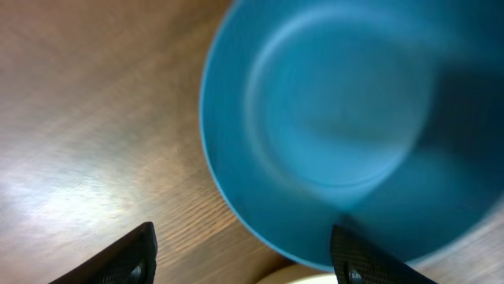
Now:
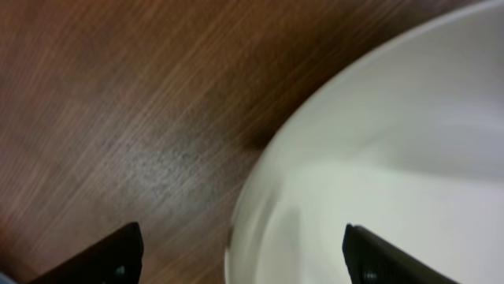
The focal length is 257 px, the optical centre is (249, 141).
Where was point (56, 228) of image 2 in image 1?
out of view
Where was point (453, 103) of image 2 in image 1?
out of view
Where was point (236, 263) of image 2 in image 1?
out of view
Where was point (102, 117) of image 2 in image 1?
out of view
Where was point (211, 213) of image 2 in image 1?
out of view
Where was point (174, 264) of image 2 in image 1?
out of view
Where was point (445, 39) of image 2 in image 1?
out of view
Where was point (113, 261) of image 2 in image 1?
on the gripper
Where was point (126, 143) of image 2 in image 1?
out of view
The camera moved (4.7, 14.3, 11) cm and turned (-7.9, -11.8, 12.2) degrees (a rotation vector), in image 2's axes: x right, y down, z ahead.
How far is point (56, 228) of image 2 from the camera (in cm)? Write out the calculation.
In image 1: out of view, so can't triangulate
Estimated depth ≈ 17.5 cm
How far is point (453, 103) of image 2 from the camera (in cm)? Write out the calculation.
In image 1: out of view, so can't triangulate
Estimated depth ≈ 11.7 cm
